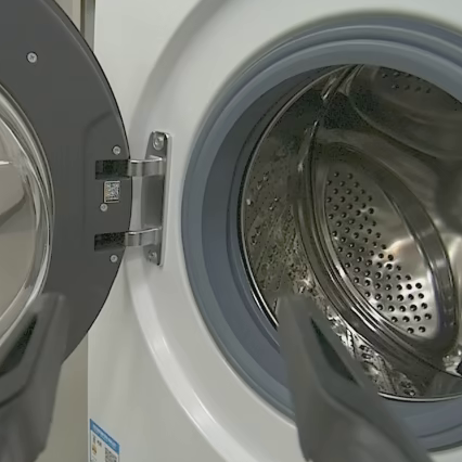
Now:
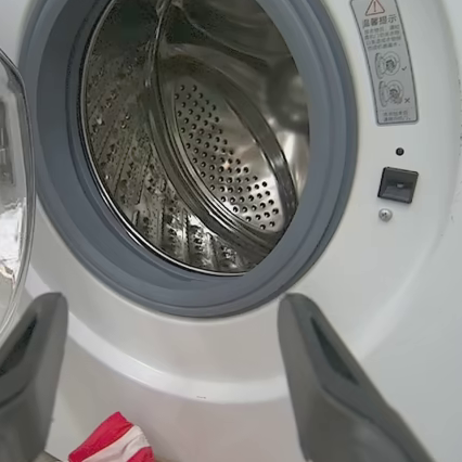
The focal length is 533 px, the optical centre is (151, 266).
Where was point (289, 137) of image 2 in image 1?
[455, 240]
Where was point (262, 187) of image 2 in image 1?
[416, 287]
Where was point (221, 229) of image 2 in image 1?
[362, 326]
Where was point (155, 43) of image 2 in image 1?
[314, 128]
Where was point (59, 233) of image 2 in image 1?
[206, 324]
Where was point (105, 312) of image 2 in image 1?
[244, 414]
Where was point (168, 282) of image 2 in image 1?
hidden
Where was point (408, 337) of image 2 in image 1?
out of view
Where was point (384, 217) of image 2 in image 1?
out of view
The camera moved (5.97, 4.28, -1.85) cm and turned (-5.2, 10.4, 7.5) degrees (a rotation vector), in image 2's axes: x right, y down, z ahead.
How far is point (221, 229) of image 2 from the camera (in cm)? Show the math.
In image 1: (362, 326)
Lens distortion: small
Without the rotation = (362, 326) rotated by (5.2, -10.4, -7.5) degrees = (259, 255)
Disparity in x = 259 - 221 = 38 px
Pixels from centre = 259 - 151 = 108 px
Depth = (focal length * move right - pixels from centre * move ahead) / disparity = (533 * 5.97 - 108 * (-1.85)) / 38 = (3182.01 - (-199.8)) / 38 = 3381.81 / 38 = 89.0 cm
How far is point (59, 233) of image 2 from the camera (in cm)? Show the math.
In image 1: (206, 324)
Lens distortion: small
Without the rotation = (206, 324) rotated by (5.2, -10.4, -7.5) degrees = (113, 274)
Disparity in x = 113 - 59 = 54 px
Pixels from centre = 113 - 151 = -38 px
Depth = (focal length * move right - pixels from centre * move ahead) / disparity = (533 * 5.97 - (-38) * (-1.85)) / 54 = (3182.01 - 70.3) / 54 = 3111.71 / 54 = 57.6 cm
